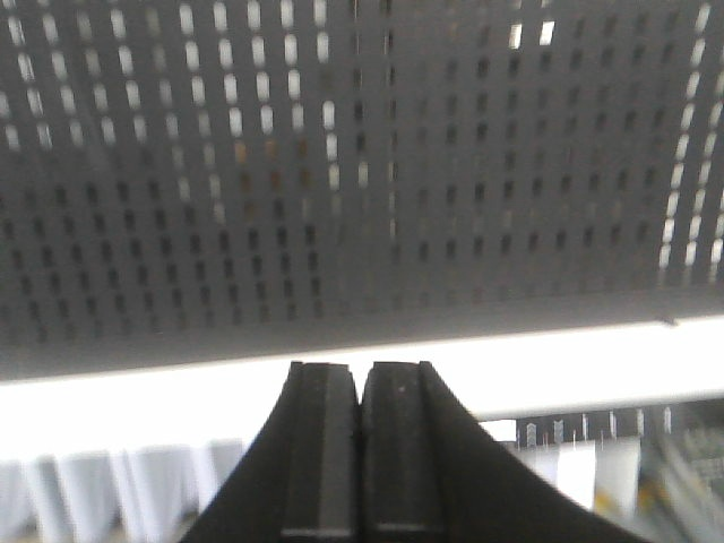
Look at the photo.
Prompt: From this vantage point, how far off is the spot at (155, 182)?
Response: The depth is 0.300 metres.

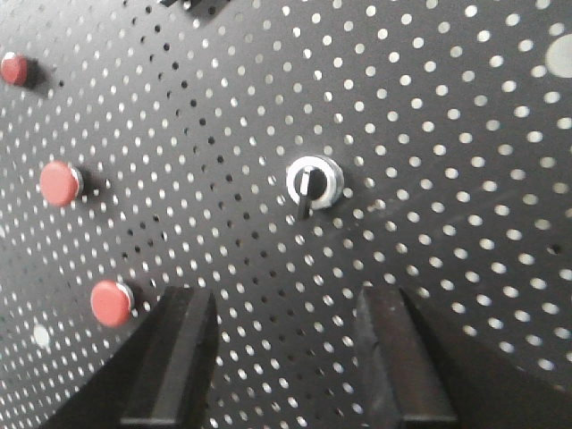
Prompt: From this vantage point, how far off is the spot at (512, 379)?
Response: The depth is 0.072 metres.

